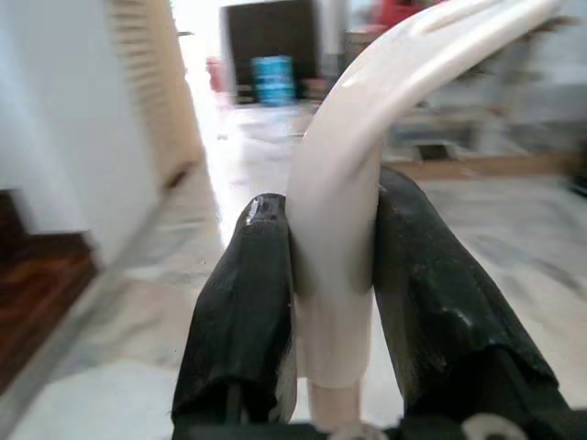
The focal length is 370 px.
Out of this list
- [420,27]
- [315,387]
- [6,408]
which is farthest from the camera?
[6,408]

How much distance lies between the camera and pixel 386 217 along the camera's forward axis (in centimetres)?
7.1

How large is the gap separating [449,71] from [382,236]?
1.24 inches

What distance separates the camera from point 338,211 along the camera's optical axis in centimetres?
7.1

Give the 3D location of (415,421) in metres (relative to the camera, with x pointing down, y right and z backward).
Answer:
(0.040, 0.023, -0.071)

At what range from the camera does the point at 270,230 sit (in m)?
0.069

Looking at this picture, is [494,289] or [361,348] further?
[361,348]

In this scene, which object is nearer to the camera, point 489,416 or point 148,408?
point 489,416

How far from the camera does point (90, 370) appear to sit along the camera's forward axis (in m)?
0.931

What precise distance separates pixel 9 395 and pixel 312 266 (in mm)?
1075

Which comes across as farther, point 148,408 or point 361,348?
point 148,408

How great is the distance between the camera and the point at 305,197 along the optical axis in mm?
72

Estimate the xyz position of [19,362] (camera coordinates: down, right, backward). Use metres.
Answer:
(0.343, -0.638, -0.851)

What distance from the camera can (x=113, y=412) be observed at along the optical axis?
843 millimetres

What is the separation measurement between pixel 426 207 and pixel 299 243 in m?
0.031

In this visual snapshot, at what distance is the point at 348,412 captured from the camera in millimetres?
121

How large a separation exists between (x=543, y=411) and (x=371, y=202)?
0.047 metres

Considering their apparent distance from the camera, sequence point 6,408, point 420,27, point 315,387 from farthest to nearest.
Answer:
1. point 6,408
2. point 315,387
3. point 420,27

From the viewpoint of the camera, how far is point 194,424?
0.063 meters

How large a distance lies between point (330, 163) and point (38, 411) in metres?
1.107

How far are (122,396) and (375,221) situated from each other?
100.0 cm

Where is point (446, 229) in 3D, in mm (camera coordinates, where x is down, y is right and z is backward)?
(3, 31, -75)

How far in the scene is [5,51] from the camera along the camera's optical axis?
34.24 inches
